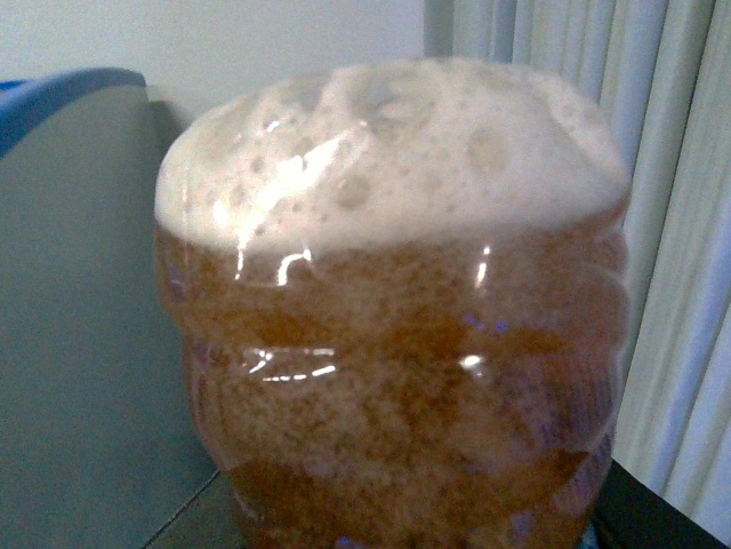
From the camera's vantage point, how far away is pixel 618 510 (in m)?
0.068
